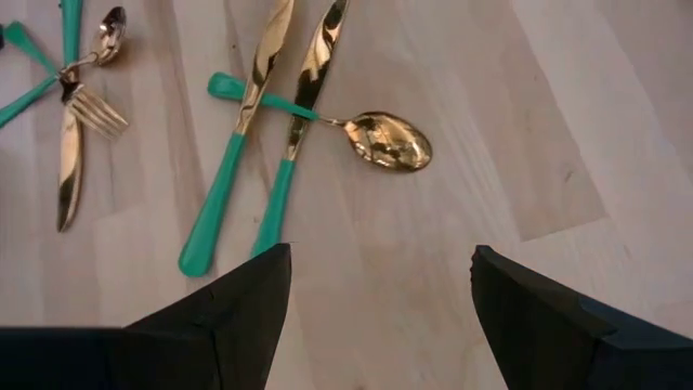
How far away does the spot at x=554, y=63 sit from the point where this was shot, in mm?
Close to 215 millimeters.

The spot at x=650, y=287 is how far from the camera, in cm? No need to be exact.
Somewhere near 18 centimeters.

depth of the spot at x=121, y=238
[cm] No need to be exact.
That's 25 centimeters.

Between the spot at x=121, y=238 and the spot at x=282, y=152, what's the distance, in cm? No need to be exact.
Close to 13 centimeters.

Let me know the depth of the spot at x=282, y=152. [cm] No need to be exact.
About 24 centimeters from the camera.

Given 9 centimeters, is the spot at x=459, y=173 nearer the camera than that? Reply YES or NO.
NO

